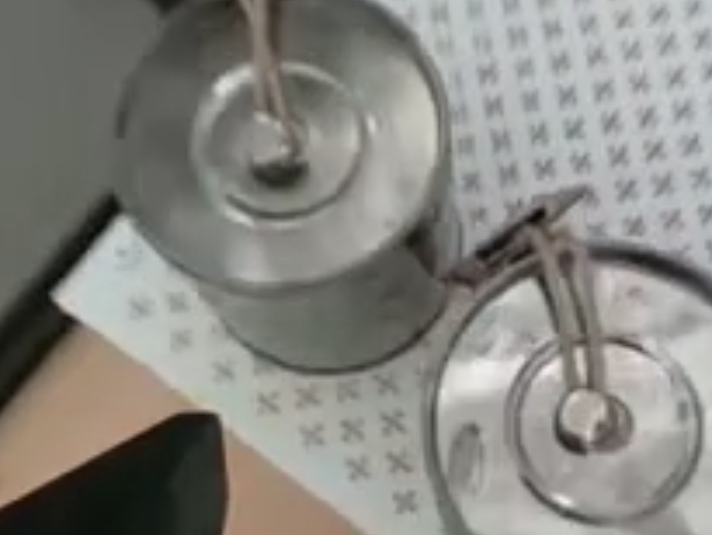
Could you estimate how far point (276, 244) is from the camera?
24.2 cm

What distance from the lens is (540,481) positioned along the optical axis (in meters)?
0.232

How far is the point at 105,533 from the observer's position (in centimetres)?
8.4

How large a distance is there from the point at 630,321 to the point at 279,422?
12.2 cm

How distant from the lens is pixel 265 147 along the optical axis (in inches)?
9.71

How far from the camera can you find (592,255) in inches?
9.42

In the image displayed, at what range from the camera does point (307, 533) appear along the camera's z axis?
1.485ft

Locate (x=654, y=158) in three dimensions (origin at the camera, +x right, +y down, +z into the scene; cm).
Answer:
(9.0, -3.3, 33.0)

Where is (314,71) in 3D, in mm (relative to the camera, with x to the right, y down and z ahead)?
(-8, -43, 251)

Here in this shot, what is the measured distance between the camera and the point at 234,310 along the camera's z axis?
0.267m

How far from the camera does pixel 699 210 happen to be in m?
0.323

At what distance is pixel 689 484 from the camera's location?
22.4 centimetres

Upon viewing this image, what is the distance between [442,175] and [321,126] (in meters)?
0.029

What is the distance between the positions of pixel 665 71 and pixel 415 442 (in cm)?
13.7

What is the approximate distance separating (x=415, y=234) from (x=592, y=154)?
11.1cm

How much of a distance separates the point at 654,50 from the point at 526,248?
127 mm

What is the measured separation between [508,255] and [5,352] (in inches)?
11.62

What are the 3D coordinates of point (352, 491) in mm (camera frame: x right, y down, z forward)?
(0, 61, 313)
